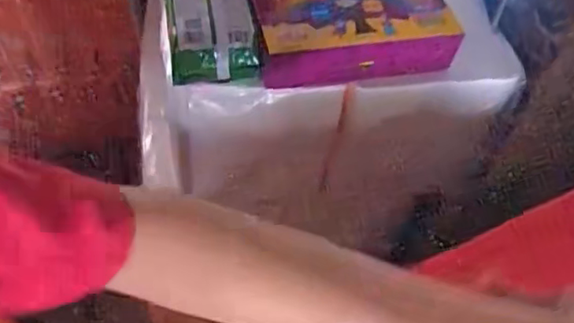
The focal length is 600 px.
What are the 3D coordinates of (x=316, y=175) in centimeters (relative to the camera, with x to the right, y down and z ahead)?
(4.1, 1.8, 91.6)

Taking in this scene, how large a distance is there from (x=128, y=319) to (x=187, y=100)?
0.386 meters

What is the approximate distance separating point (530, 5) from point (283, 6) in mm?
355

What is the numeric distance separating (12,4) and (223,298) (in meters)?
1.183

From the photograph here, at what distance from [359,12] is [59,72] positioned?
35.13 inches

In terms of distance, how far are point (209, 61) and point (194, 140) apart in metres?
0.147

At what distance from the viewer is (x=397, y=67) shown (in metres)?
0.787

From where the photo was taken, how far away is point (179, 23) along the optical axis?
0.736 metres

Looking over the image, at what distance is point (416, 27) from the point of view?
76.3cm

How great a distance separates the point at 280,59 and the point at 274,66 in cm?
1.3

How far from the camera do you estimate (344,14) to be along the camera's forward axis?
2.568 ft

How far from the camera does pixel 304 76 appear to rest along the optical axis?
0.768 metres

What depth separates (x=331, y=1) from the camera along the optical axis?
77.7cm

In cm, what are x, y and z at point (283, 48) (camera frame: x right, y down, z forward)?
(-0.7, -14.1, 73.0)

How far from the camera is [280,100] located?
79.2cm

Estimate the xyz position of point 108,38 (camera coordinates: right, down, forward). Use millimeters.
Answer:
(-413, -283, 1316)

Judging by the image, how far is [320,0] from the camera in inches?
30.47

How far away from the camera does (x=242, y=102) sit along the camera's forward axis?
30.89 inches
